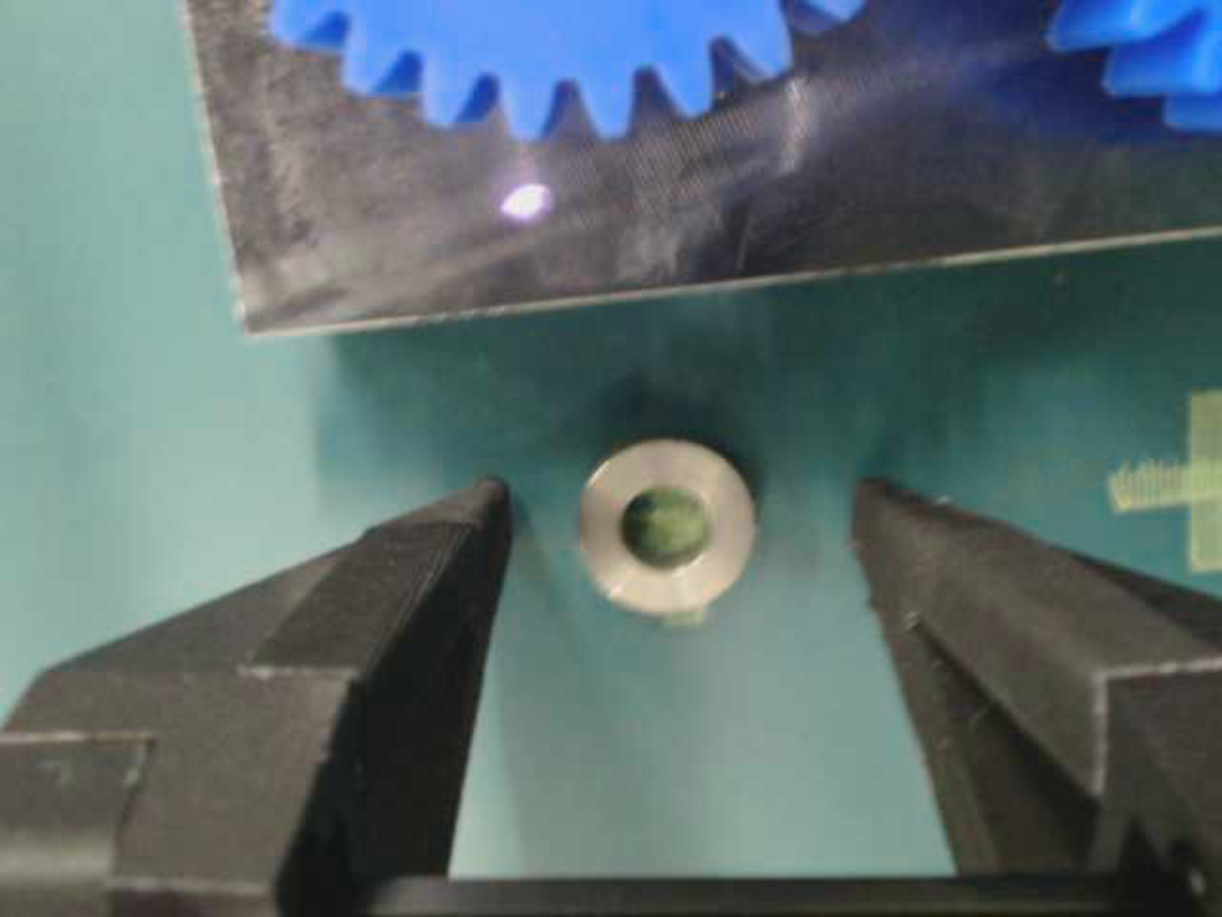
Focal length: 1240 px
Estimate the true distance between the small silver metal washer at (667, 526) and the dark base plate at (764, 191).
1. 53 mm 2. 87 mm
1
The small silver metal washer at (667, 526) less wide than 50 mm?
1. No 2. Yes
2
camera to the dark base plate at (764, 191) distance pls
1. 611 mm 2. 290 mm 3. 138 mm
3
